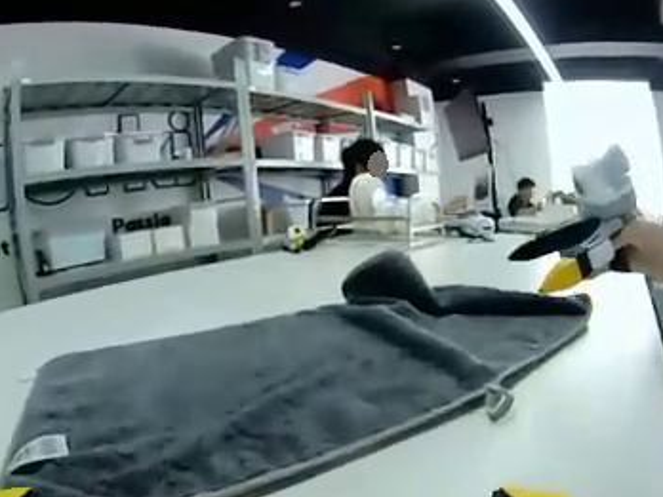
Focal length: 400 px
Input: Which is nearest the camera out of the grey towel at (256, 395) and pixel (538, 79)?
Output: the grey towel at (256, 395)
Input: please estimate depth for pixel (242, 23)
Output: 3.19m
Input: Which would the camera see as farther away: pixel (185, 193) or pixel (542, 27)?
Output: pixel (542, 27)
Input: Estimate the camera's range to pixel (425, 456).
Output: 0.23m
Input: What's the length of the vector from pixel (542, 27) to the grey towel at (256, 395)?
Output: 5.24m
Input: how far away is pixel (185, 193) from pixel (242, 23)
Output: 1.68m
Input: How far does pixel (75, 54) sit from pixel (538, 79)?
Output: 6.04m
